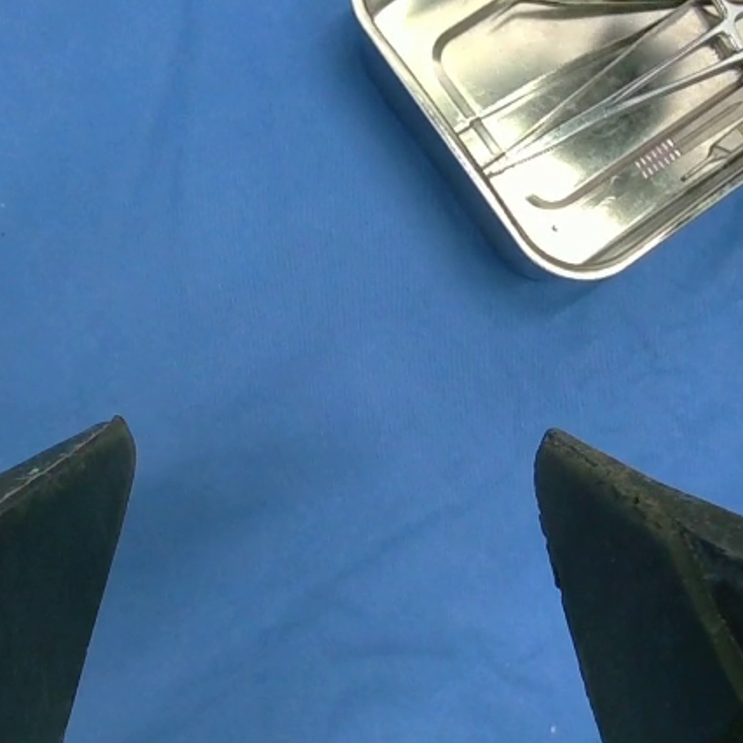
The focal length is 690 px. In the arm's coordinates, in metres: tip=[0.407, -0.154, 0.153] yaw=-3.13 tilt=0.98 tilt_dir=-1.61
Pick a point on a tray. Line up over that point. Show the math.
Tray: at (630, 91)
Spot straight below the gripper: (310, 438)
Error right in the picture ~ 0.141 m
Error up in the picture ~ 0.153 m
Picture right, in the arm's axes = (cos(yaw), sin(yaw)) = (cos(-3.13), sin(-3.13)) = (-1.000, -0.012)
Picture up, in the arm's axes = (-sin(yaw), cos(yaw)) = (0.012, -1.000)
Move = error right * picture right + error up * picture up = 0.141 * (-1.000, -0.012) + 0.153 * (0.012, -1.000) = (-0.139, -0.155) m
Goal = tip + move = (0.407, -0.154) + (-0.139, -0.155) = (0.268, -0.309) m
Length of the move = sqrt((-0.139)**2 + (-0.155)**2) = 0.208 m
Lined up before the move (within 0.02 m)? 0.208 >= 0.02, so no
